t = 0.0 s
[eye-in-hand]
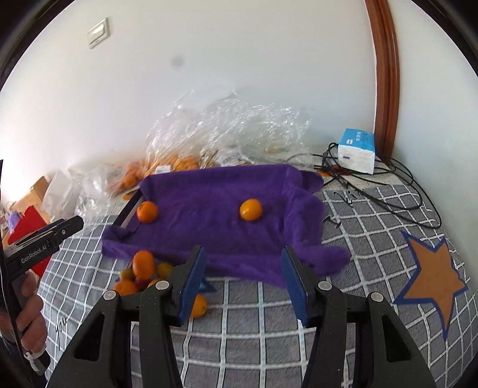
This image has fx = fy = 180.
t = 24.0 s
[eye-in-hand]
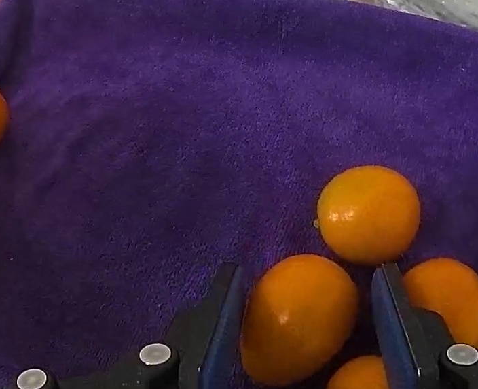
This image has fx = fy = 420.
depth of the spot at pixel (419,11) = 195 millimeters
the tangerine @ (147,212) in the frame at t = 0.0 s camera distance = 306 millimeters
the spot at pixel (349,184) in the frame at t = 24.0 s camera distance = 130 millimeters
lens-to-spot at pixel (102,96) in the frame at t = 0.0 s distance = 374 millimeters
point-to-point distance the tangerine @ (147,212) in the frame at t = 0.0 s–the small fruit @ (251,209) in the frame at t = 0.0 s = 188 millimeters
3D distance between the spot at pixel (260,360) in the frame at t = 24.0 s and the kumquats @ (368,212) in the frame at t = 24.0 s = 55 millimeters
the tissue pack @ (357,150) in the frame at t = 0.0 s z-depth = 327 millimeters
